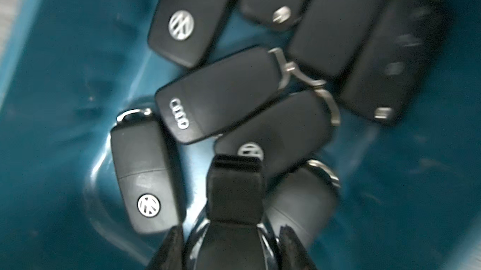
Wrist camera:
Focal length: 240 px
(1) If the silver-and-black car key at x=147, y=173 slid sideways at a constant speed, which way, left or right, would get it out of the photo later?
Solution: right
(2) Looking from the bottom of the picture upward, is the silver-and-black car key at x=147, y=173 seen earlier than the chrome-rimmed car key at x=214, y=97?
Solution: yes
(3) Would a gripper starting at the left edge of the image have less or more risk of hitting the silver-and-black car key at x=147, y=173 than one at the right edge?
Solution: more
